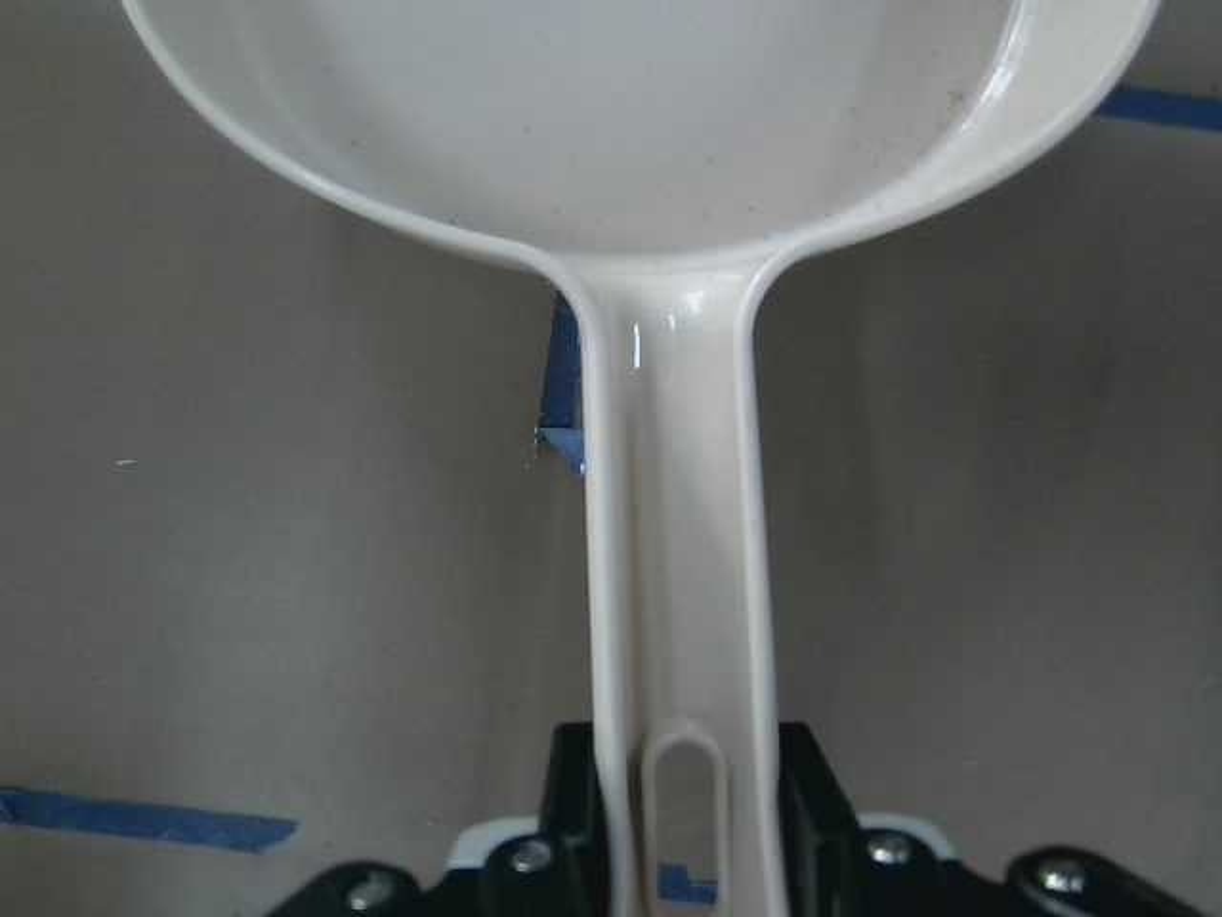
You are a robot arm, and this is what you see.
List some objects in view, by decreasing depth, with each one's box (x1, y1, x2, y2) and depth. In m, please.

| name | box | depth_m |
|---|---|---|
| blue tape strip | [1096, 84, 1222, 132] | 0.274 |
| blue tape strip | [0, 789, 298, 852] | 0.263 |

